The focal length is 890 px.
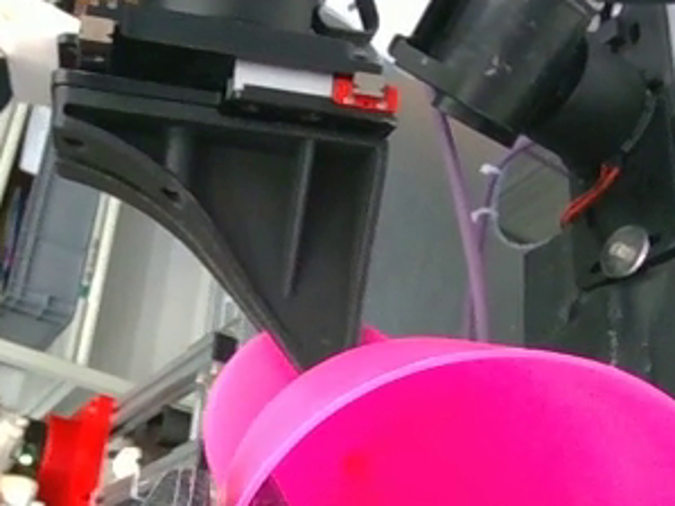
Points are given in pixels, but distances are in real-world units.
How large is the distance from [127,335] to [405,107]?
1848 millimetres

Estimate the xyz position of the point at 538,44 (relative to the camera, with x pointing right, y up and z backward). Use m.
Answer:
(0.098, 0.101, -0.461)

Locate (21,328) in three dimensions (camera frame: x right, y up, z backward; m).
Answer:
(-0.787, -0.185, -2.145)

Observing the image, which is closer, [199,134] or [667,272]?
[199,134]

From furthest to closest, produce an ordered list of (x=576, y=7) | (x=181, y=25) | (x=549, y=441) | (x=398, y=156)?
(x=398, y=156) → (x=576, y=7) → (x=181, y=25) → (x=549, y=441)

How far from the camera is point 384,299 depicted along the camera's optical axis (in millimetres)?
696

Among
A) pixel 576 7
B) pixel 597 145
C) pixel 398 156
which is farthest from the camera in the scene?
pixel 398 156

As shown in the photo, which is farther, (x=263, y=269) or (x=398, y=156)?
(x=398, y=156)

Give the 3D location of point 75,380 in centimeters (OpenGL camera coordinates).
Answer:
(-63.7, -30.8, -209.2)

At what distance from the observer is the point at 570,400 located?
147mm

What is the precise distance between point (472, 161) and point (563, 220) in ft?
0.427

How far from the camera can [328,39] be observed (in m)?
0.266

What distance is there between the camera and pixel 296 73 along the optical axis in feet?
0.867

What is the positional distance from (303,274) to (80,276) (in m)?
2.046

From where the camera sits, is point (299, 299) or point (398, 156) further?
point (398, 156)

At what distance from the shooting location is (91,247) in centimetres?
226.6

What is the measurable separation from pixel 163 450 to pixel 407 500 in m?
0.825

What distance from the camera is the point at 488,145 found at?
65.7 centimetres

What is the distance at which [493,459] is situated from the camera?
0.528 ft

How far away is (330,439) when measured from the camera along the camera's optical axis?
6.47 inches

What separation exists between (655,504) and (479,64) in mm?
345

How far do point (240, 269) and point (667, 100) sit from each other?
0.341 meters

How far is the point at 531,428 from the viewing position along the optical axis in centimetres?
15.4
